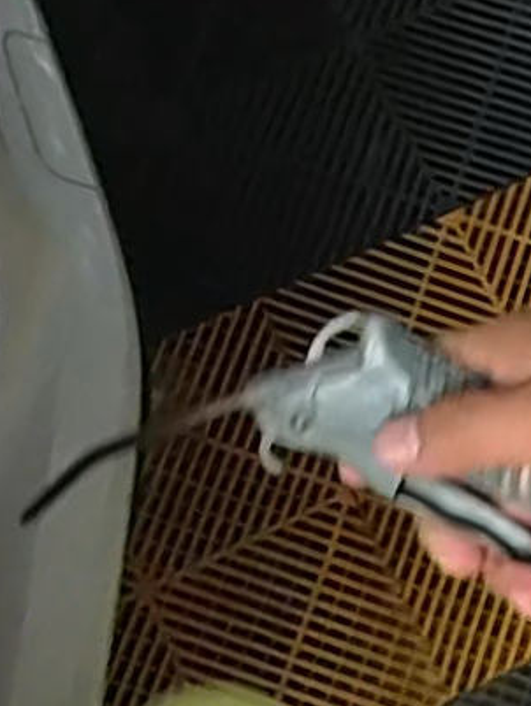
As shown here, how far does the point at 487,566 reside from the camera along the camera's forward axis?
1.169ft

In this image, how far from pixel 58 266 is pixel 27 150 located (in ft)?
0.175

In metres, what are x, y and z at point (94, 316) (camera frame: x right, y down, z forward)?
(-0.080, -0.017, 0.537)

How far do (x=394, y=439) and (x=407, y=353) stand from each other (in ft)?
0.102

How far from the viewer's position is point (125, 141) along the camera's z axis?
1012 mm

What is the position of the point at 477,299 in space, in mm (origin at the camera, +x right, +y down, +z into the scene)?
(198, -50, 1035)

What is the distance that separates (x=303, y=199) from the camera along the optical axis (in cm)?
102.7

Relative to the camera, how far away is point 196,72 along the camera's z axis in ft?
3.399

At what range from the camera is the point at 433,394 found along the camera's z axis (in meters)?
0.347

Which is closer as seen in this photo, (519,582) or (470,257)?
(519,582)

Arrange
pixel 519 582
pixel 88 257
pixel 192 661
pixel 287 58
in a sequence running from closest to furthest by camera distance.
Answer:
pixel 519 582
pixel 88 257
pixel 192 661
pixel 287 58

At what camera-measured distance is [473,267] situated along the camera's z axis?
3.398 ft

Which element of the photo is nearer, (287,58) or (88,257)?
(88,257)

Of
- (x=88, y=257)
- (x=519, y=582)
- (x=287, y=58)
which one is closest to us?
(x=519, y=582)

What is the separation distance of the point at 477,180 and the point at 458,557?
0.732 metres

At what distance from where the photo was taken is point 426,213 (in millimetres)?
1030

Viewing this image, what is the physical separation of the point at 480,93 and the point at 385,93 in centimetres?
9.2

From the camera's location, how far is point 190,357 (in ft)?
3.307

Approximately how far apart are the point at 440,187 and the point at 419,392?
2.325 feet

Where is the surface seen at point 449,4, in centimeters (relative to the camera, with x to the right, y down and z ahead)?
(17.9, -34.0, 108.6)

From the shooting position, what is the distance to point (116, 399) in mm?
540

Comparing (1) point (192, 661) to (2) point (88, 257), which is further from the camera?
(1) point (192, 661)

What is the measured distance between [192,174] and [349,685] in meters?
0.471
